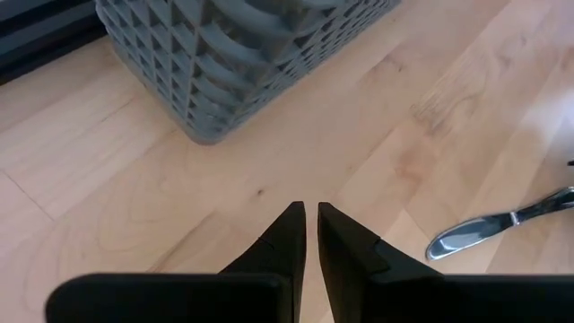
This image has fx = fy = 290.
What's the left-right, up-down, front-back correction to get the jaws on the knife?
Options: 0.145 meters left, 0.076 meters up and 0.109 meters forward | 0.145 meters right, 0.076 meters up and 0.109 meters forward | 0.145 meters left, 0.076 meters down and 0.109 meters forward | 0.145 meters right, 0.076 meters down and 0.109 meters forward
0.145 meters right, 0.076 meters down and 0.109 meters forward

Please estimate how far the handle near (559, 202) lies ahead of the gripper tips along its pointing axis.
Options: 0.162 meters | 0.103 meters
0.162 meters

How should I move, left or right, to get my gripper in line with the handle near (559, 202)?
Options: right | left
right

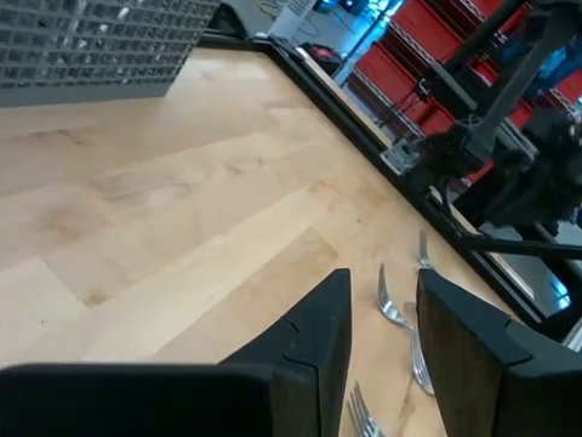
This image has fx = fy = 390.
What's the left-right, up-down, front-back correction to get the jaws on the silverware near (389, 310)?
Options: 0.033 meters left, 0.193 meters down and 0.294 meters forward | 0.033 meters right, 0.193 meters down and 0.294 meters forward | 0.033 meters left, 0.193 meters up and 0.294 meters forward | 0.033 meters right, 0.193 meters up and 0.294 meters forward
0.033 meters right, 0.193 meters down and 0.294 meters forward

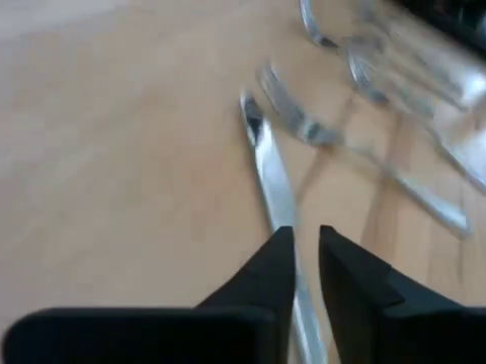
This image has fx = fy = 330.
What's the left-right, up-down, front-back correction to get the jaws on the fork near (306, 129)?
0.012 meters right, 0.012 meters up and 0.139 meters forward.

